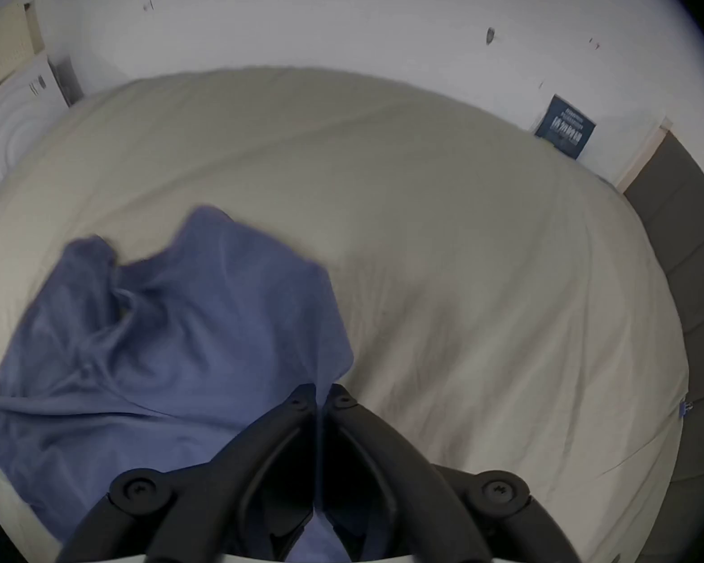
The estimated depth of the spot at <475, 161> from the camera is 0.317 m.
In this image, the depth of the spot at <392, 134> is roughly 0.318 m.
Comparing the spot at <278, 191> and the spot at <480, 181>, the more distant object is the spot at <480, 181>.
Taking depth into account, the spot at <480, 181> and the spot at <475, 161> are 0.049 m apart.
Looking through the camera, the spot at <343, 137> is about 0.297 m away.
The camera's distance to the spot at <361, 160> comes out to 0.276 m.
